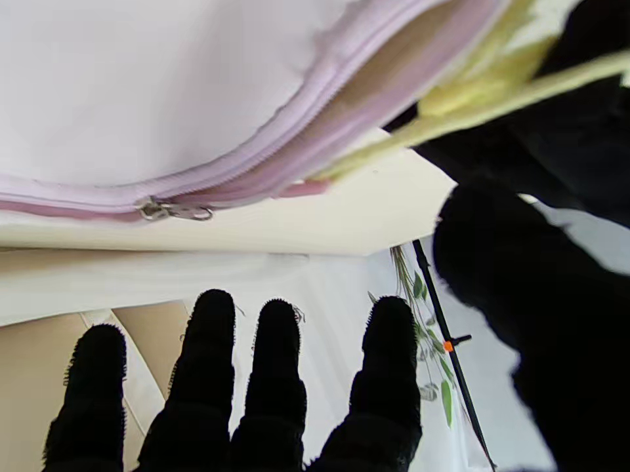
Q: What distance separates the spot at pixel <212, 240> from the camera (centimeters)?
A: 44.6 cm
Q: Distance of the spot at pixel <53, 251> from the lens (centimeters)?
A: 33.0 cm
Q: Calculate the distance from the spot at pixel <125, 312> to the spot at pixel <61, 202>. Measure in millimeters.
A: 179 mm
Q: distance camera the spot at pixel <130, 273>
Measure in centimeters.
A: 39.3 cm
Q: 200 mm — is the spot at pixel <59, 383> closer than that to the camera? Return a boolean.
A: false
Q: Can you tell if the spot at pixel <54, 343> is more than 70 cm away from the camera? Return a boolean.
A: false
